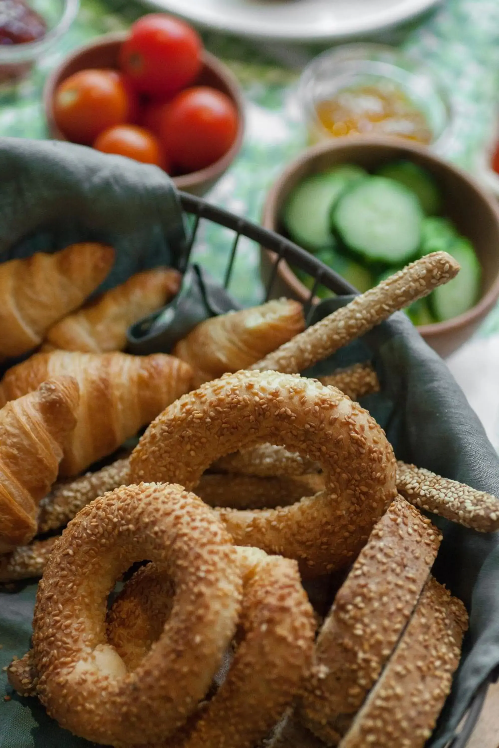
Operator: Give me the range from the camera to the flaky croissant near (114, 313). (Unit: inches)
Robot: roughly 18.4 inches
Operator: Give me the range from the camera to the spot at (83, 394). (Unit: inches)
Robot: roughly 17.3 inches
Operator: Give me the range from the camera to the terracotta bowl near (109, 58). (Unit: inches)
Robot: roughly 23.3 inches
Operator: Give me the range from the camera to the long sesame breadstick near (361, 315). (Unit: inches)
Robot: roughly 17.0 inches
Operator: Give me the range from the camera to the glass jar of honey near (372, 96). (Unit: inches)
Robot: roughly 23.7 inches
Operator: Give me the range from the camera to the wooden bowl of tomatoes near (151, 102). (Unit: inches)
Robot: roughly 23.3 inches
